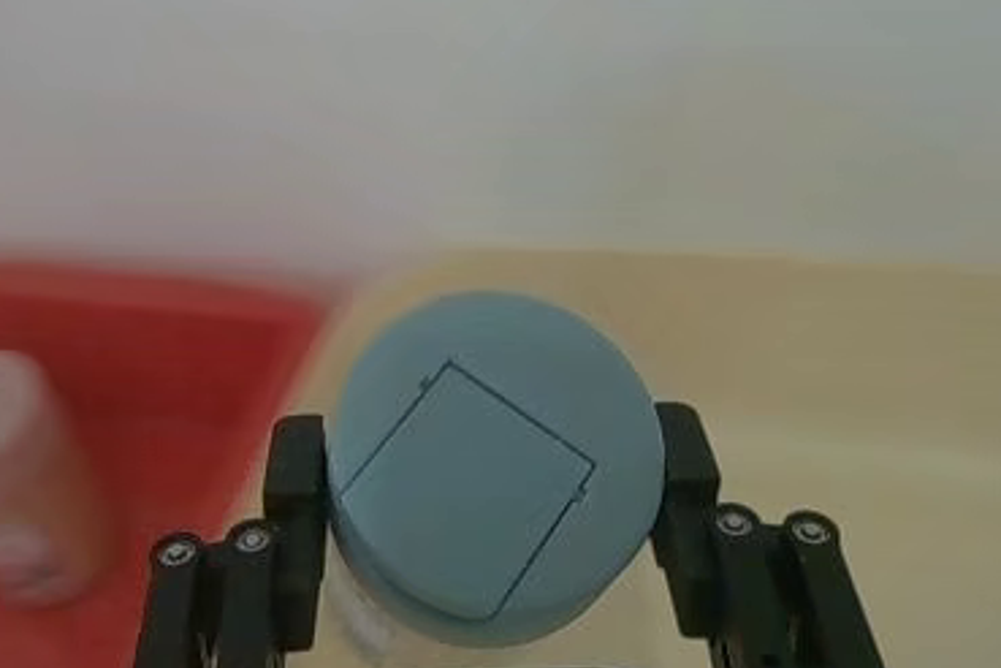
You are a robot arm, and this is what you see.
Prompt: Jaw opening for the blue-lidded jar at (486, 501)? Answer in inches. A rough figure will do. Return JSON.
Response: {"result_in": 2}

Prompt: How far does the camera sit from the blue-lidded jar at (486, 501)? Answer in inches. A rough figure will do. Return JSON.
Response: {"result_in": 6}

